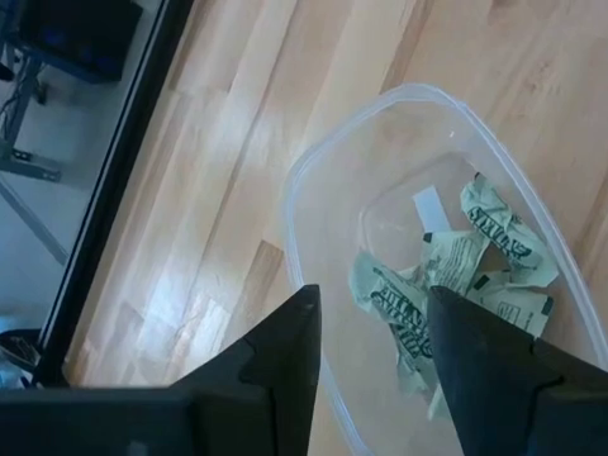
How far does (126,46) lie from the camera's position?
221.2cm

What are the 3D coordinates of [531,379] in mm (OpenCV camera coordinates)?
(34, 23, 58)

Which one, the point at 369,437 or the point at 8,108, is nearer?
the point at 369,437

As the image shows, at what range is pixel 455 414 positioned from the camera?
85 mm

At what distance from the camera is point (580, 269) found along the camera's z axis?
14.7 cm

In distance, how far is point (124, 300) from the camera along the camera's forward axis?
344mm

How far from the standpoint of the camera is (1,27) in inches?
81.50

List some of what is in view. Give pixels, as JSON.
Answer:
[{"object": "clear bin", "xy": [310, 190]}]

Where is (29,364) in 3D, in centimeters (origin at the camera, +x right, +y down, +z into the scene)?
(-23.5, 11.7, 36.9)

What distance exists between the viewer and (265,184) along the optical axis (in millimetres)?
265

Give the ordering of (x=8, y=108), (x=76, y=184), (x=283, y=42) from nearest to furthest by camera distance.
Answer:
(x=283, y=42) → (x=76, y=184) → (x=8, y=108)

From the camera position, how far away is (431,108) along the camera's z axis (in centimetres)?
20.0

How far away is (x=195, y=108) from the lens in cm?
33.1

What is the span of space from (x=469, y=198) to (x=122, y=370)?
0.29 meters

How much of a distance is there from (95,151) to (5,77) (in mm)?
785

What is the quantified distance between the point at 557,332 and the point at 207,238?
0.722 ft

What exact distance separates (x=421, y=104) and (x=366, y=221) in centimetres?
6.5

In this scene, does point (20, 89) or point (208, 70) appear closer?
point (208, 70)
